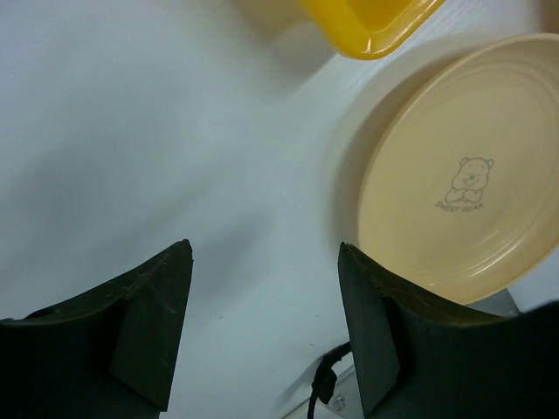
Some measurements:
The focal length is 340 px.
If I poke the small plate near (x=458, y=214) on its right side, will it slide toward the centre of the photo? Yes.
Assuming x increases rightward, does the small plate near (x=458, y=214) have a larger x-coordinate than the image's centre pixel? Yes.
